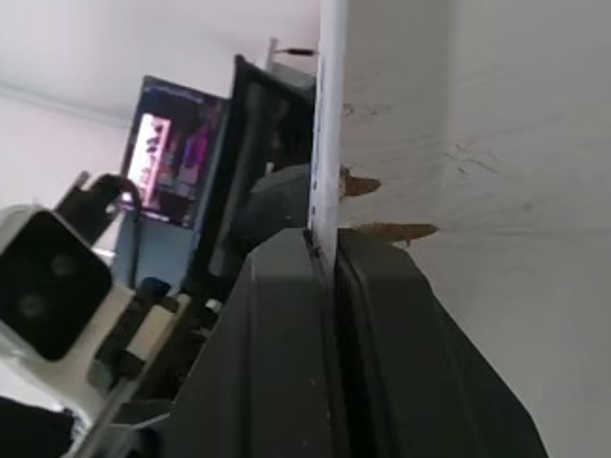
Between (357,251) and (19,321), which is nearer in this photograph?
(357,251)

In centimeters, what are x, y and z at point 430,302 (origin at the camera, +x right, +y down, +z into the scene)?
(1.3, 0.7, 7.7)

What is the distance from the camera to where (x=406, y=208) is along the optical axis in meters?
0.115

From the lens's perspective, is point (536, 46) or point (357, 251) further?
point (536, 46)

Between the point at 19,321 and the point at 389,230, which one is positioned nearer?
the point at 389,230

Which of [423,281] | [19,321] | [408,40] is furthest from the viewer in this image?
[19,321]

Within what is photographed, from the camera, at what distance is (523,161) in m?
0.119

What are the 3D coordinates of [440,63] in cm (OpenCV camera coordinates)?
(2.1, -2.6, 11.6)

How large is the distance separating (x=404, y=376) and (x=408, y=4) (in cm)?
6.6

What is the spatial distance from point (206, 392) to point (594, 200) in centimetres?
7.8

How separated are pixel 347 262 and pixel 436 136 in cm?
3.8

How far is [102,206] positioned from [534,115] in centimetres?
17.8

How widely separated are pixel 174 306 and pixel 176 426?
0.195m

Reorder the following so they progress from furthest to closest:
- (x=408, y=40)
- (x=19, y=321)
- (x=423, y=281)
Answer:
(x=19, y=321) → (x=408, y=40) → (x=423, y=281)

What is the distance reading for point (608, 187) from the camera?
121 mm

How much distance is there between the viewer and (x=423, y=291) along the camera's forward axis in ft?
0.257

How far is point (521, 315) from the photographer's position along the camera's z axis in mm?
120

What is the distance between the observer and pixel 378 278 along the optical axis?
0.080 metres

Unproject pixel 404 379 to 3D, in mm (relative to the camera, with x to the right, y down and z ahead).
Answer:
(9, 14, 69)

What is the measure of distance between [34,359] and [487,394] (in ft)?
0.656

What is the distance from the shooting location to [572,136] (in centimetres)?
12.1

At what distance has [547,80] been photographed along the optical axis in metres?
0.120

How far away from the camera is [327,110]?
0.314 ft
